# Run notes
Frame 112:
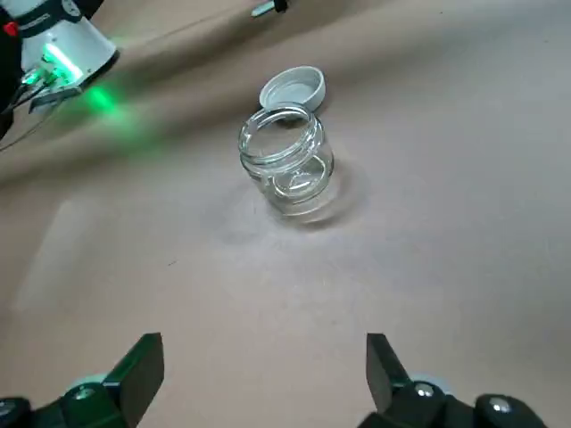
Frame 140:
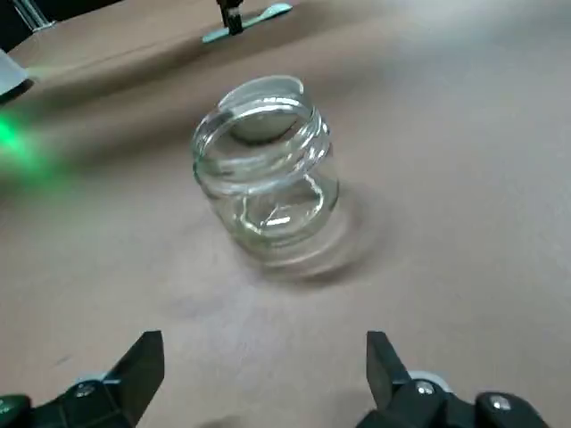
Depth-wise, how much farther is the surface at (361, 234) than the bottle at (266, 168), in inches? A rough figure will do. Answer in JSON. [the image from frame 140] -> {"value_in": 1}
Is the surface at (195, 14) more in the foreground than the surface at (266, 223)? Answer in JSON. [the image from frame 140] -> {"value": false}
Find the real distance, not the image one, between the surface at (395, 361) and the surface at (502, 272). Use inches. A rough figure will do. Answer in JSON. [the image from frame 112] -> {"value_in": 7}
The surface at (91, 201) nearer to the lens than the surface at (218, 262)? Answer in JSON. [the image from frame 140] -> {"value": false}
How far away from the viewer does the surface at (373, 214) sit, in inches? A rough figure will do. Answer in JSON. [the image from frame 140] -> {"value_in": 9}
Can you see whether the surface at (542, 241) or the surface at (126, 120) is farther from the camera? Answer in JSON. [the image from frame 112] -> {"value": "surface at (126, 120)"}
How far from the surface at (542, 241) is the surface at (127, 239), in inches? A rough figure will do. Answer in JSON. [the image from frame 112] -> {"value_in": 16}
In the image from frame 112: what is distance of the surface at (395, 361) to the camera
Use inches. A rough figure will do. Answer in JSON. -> {"value_in": 5}
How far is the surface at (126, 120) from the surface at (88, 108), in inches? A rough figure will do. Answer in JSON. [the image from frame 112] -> {"value_in": 7}
